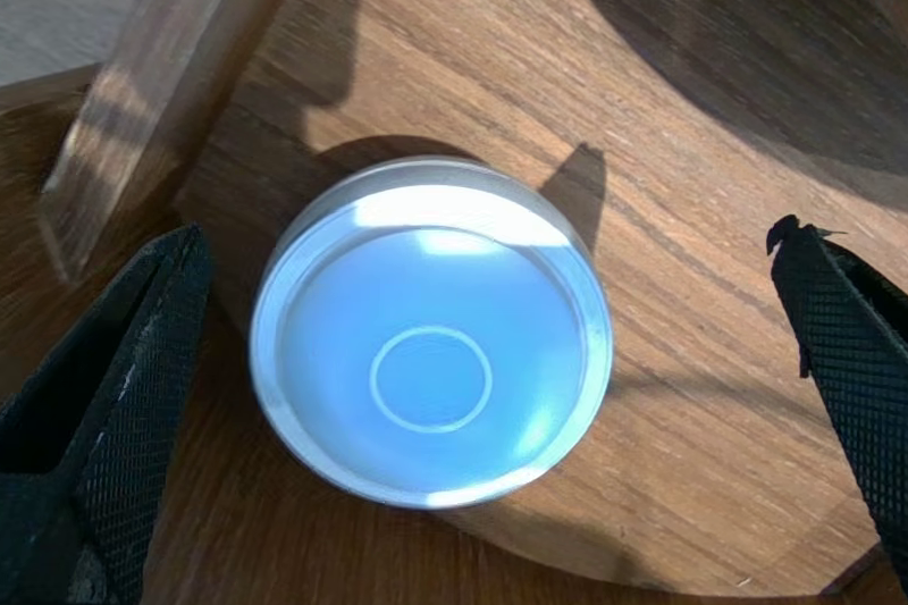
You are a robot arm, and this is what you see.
Prompt: how wide the white round container is? Round it.
Response: 3 inches

